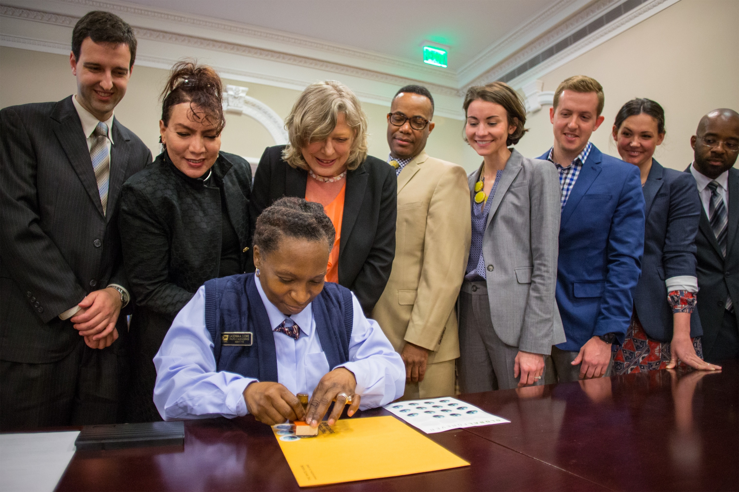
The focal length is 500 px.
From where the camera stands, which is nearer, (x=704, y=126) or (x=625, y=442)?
(x=625, y=442)

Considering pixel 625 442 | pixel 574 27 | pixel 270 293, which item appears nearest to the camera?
pixel 625 442

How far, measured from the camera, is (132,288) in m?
1.67

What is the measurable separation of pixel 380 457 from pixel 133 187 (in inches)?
48.8

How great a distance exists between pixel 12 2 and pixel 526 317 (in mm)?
6186

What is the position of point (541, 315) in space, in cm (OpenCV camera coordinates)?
(65, 26, 188)

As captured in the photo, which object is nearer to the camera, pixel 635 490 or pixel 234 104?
pixel 635 490

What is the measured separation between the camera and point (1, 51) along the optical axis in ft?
17.1

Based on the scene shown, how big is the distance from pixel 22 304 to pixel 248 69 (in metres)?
5.18

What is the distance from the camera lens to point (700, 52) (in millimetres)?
4102

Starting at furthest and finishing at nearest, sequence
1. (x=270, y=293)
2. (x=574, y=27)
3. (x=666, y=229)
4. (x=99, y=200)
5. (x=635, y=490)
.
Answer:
1. (x=574, y=27)
2. (x=666, y=229)
3. (x=99, y=200)
4. (x=270, y=293)
5. (x=635, y=490)

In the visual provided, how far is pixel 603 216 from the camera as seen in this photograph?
2.09 meters

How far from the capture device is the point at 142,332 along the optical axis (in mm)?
1726

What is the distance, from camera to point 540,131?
19.9ft

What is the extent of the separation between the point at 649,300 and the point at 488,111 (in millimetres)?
1112

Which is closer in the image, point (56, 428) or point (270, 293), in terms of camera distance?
point (56, 428)

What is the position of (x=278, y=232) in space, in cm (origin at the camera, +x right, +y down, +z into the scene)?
(-25, -4, 134)

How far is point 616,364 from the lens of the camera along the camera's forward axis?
2.28 metres

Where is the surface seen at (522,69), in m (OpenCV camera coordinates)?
(1.91, -2.22, 6.22)

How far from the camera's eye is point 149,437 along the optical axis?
100 cm

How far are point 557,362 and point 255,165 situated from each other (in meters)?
4.91

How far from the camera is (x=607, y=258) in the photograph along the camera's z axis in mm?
2088

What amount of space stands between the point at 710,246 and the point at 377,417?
2.12 metres
